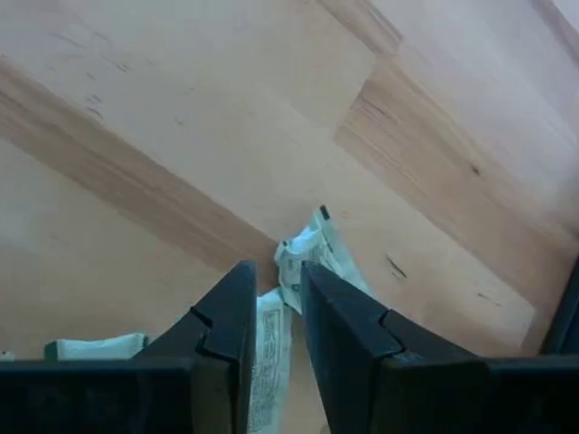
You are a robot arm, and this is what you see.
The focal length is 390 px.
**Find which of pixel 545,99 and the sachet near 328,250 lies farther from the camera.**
pixel 545,99

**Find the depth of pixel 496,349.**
18.8 cm

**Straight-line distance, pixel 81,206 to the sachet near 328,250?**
8.5 cm

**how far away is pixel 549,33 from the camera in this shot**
20.0 cm

